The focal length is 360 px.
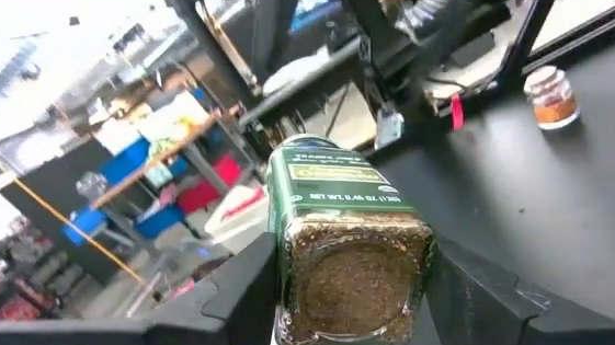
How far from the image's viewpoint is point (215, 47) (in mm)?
1044

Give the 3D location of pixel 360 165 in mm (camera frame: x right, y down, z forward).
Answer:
(20, -2, 137)

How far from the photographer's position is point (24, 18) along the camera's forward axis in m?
3.169

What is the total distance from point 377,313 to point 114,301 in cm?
451.2

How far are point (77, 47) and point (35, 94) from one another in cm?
79.4

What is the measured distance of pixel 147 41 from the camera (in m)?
4.886

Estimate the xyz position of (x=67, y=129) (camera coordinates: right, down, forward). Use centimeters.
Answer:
(-313.9, -55.7, 475.0)

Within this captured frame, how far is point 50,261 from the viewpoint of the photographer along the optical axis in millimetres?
4672

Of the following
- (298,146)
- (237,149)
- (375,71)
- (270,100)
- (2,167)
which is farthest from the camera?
(2,167)

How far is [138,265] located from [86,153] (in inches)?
57.57

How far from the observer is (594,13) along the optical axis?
1.716 feet

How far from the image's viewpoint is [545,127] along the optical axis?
1.291ft

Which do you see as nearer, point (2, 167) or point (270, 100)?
point (270, 100)

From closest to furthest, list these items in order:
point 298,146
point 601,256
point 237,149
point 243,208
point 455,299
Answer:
1. point 455,299
2. point 298,146
3. point 601,256
4. point 243,208
5. point 237,149

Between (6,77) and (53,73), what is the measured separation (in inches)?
18.93

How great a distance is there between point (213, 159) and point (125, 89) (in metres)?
2.229

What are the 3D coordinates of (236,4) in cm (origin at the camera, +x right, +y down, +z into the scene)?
(-22.3, -52.7, 114.1)

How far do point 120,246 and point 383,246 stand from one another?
4.464 meters

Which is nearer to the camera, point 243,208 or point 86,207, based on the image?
point 243,208

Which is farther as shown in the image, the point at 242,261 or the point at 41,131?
the point at 41,131

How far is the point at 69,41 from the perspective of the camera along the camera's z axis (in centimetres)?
452.4

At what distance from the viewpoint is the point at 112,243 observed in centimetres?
390.6

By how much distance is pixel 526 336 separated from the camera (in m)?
0.058
